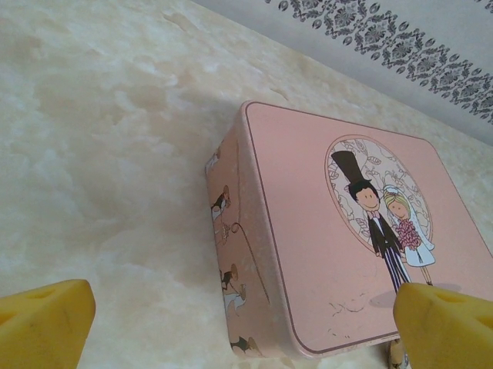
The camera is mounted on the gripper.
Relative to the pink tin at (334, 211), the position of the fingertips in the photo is lower.
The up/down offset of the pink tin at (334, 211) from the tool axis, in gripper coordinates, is 4cm down.
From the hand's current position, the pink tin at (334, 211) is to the right.
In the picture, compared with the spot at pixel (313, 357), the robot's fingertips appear higher.
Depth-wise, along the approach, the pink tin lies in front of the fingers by 12cm.
